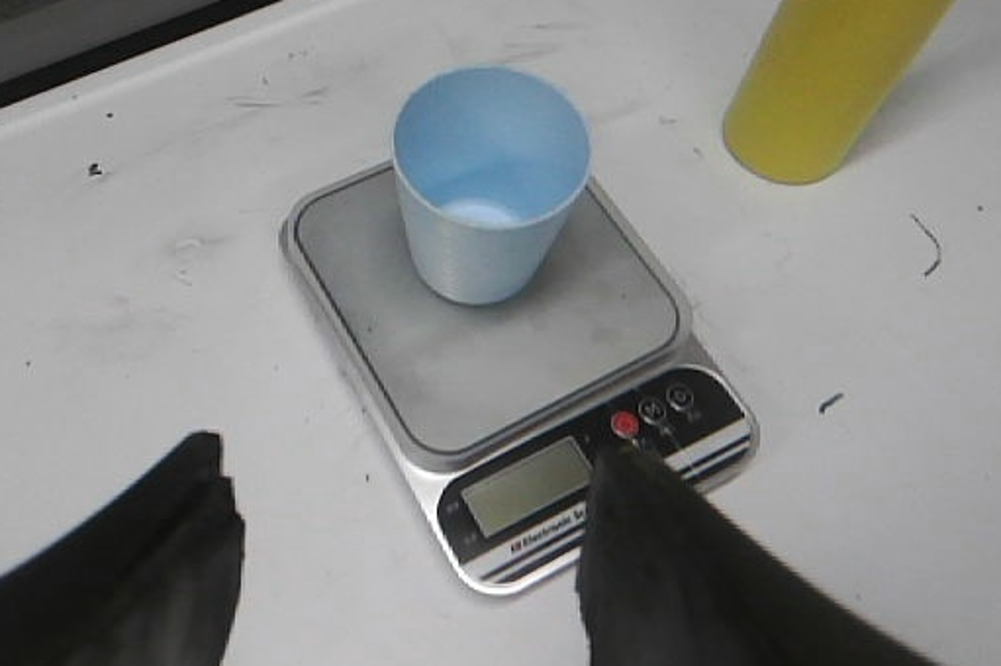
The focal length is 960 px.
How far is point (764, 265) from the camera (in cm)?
47.5
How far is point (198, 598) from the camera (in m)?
0.104
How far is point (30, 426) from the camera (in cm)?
42.1
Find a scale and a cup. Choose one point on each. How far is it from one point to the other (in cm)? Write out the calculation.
Scale: at (494, 400), depth ≈ 39.6 cm
Cup: at (490, 145), depth ≈ 39.7 cm
Difference across the image ≈ 10.5 cm
Depth difference = 39.7 − 39.6 = 0.1 cm
Straight-line distance = √(difference across the image² + depth difference²) = √(10.5² + 0.1²) = 10.5 cm
